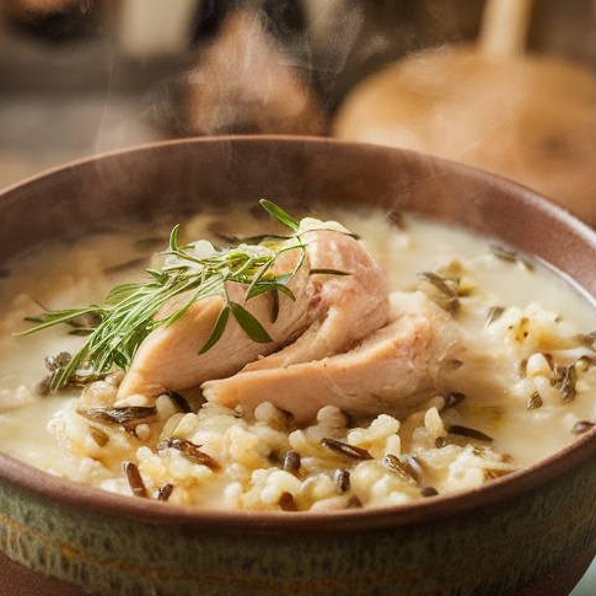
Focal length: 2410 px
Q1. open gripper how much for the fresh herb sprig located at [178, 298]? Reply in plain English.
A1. The fresh herb sprig located at [178, 298] measures 3.0 cm across.

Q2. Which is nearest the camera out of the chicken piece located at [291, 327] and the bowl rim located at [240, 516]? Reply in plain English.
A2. Out of the chicken piece located at [291, 327] and the bowl rim located at [240, 516], closest to the camera is the bowl rim.

